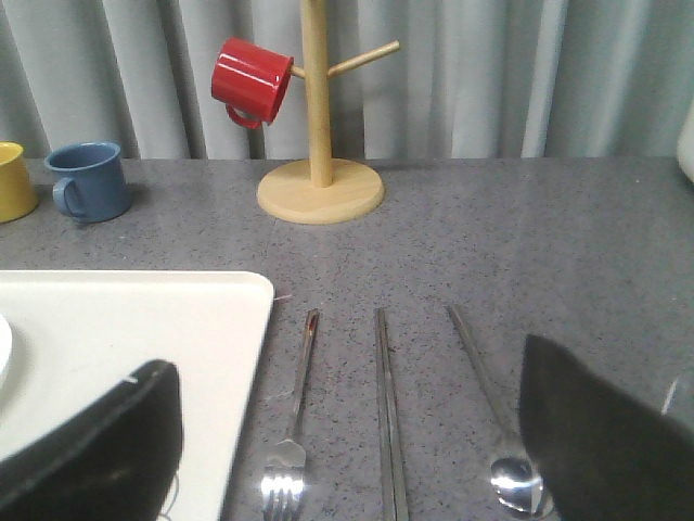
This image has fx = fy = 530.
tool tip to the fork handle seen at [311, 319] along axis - 30 cm.
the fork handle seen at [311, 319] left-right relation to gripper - Left.
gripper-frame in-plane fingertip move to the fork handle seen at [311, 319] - 3 cm left; 14 cm down.
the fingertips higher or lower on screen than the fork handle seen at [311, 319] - Lower.
